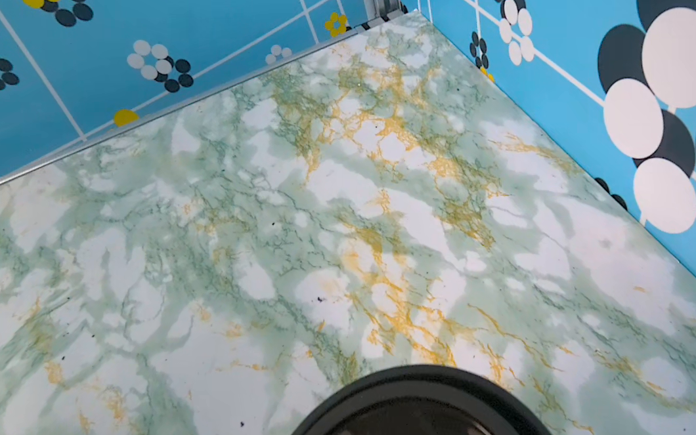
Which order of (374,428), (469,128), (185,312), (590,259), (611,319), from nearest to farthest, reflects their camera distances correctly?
(374,428) < (611,319) < (590,259) < (185,312) < (469,128)

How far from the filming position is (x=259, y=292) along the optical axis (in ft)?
1.213

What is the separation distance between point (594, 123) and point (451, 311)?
0.590ft

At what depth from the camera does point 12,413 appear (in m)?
0.359

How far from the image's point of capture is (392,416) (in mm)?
110

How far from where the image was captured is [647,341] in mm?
263

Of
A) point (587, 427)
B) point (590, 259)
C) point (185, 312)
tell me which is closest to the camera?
point (587, 427)

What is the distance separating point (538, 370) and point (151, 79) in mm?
546

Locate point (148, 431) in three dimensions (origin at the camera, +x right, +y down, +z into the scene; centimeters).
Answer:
(-13.5, 14.0, 32.2)

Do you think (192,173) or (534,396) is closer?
(534,396)

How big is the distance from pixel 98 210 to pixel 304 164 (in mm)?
205

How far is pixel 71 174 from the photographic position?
52.0 cm

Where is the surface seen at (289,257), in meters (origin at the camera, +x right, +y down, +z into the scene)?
(-0.046, 0.033, 0.383)

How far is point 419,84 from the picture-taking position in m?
0.480

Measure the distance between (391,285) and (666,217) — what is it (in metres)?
0.209

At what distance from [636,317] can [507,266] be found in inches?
3.79

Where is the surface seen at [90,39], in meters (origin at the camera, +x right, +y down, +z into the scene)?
(-0.274, -0.178, 0.553)

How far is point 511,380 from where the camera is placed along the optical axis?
0.895 ft

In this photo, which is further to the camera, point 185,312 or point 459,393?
point 185,312

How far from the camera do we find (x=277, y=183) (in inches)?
17.35

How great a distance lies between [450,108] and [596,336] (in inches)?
10.10

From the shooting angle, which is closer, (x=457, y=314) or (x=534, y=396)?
(x=534, y=396)

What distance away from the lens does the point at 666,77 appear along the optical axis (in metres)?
0.254
